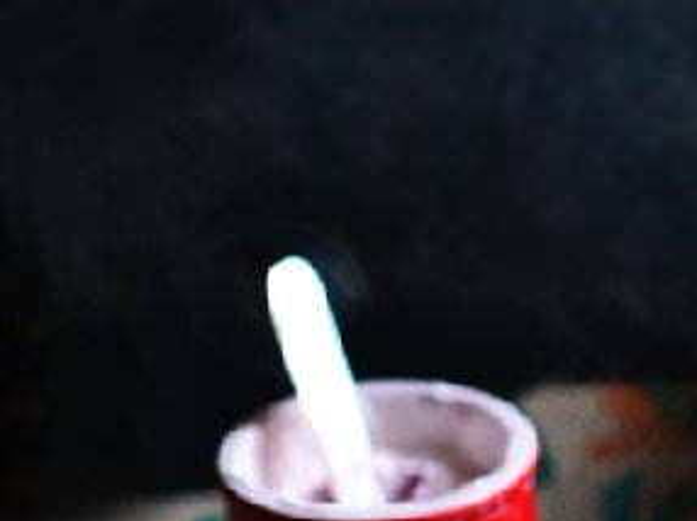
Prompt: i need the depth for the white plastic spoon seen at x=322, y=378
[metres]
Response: 0.622 metres.

